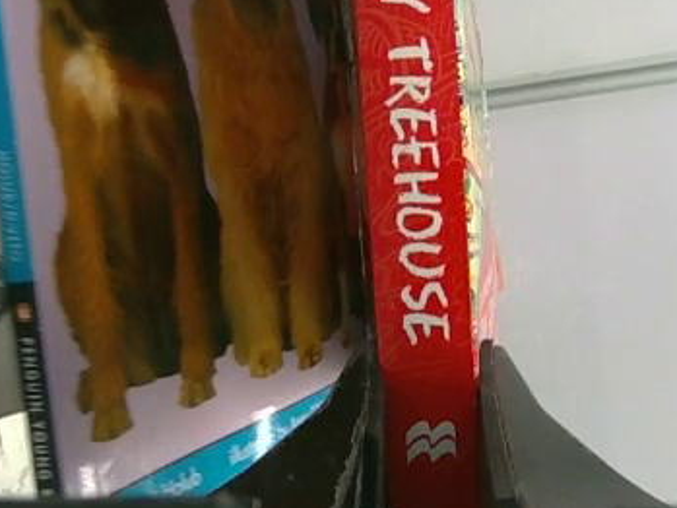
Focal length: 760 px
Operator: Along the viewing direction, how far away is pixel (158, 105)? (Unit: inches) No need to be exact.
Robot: 6 inches.
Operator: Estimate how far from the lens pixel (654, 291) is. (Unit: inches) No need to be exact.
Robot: 33 inches.
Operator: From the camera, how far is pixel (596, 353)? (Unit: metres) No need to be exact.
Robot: 0.87 metres.
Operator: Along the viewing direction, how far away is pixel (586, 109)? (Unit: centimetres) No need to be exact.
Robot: 88 centimetres.
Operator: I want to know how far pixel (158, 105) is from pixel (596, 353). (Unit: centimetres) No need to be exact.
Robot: 80 centimetres.
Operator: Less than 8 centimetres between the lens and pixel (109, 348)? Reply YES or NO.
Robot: NO.
